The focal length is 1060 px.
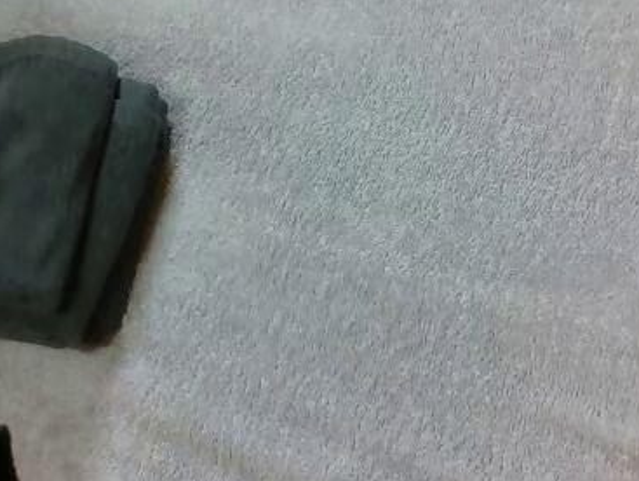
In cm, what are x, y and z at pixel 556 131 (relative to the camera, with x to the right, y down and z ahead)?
(11.3, -5.2, 50.6)

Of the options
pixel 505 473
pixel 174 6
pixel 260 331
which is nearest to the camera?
pixel 505 473

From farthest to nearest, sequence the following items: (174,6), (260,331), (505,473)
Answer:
(174,6) > (260,331) > (505,473)

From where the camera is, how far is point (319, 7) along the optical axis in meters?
0.61

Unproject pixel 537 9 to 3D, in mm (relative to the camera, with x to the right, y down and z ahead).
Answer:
(110, -117, 539)

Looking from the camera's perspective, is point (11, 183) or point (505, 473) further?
point (11, 183)

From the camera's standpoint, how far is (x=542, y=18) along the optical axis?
21.11 inches

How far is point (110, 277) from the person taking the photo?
1.909 ft

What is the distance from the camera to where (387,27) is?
58.2cm

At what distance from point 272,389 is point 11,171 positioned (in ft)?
0.68

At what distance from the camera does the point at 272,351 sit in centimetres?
53.3

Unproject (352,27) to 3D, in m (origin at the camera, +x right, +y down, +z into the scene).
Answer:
(0.018, -0.119, 0.593)

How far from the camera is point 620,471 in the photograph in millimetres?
431

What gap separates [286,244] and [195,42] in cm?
16.4

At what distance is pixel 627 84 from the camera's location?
0.50 m

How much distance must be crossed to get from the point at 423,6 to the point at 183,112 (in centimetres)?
15.6

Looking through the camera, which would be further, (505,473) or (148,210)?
(148,210)

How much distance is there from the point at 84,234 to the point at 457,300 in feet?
0.68

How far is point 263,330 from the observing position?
21.28 inches

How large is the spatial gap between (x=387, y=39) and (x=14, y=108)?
0.22 m

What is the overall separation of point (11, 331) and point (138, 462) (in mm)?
104

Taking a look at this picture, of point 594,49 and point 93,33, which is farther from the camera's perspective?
point 93,33

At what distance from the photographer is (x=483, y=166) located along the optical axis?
1.699 feet
